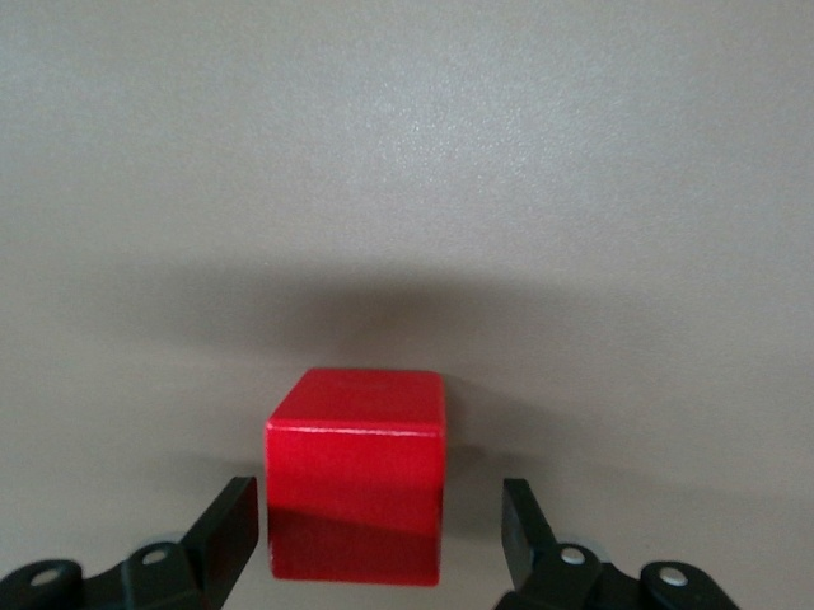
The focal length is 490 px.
[request] vertical distance from gripper axis to the red block at (358, 473) (tool frame)? Reply in plain English.
[reply] In the eye-in-hand camera, the up/down gap between the gripper's aim and the red block at (358, 473) is 2.1 centimetres up.
[request] Side offset from my fingertips to the red block at (358, 473)? Reply in plain English.
[reply] Measured left/right from the fingertips, the red block at (358, 473) sits 0.4 centimetres left.
